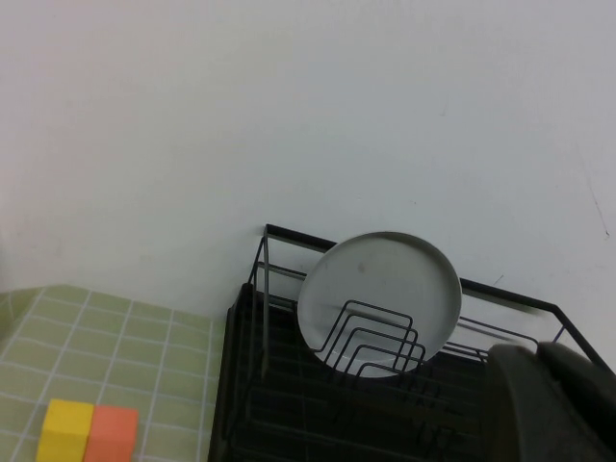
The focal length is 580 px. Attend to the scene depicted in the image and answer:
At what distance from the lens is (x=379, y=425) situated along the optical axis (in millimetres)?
627

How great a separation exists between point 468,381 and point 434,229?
0.684 feet

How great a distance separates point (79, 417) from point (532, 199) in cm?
55.9

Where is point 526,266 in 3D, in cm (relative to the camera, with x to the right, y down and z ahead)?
(28.7, 3.6, 75.9)

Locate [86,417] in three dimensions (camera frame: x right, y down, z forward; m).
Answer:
(-0.181, 0.148, 0.486)

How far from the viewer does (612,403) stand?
0.283 ft

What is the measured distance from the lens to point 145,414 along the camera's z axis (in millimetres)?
565

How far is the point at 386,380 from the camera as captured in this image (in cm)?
71.1

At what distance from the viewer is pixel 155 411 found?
1.876 ft

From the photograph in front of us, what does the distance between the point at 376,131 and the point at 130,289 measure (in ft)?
1.193

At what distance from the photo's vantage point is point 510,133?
68.4 cm

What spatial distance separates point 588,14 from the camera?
63.0 cm

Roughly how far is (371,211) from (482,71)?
201mm

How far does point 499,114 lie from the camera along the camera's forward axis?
67.3cm

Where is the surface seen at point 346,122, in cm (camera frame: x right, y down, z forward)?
(4.7, -13.3, 66.5)

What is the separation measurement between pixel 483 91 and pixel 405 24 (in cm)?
11.9

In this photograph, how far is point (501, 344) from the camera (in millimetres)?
817

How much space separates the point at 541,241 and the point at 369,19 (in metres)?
0.355
